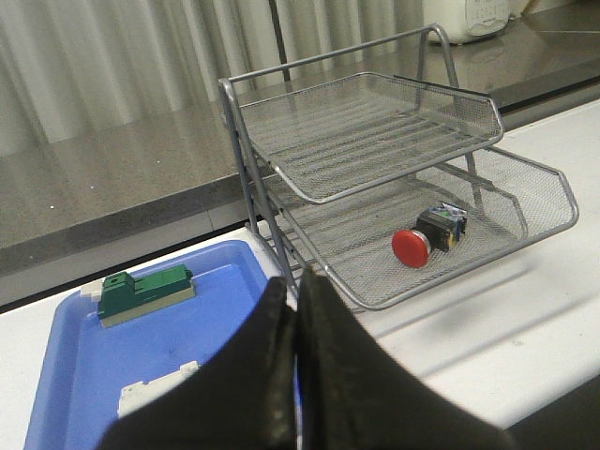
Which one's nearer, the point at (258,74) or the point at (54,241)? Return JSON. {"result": "point at (258,74)"}
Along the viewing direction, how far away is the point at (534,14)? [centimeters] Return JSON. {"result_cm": 154.5}
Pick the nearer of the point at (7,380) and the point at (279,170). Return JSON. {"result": "point at (279,170)"}
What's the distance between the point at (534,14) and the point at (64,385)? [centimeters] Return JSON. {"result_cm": 168.9}
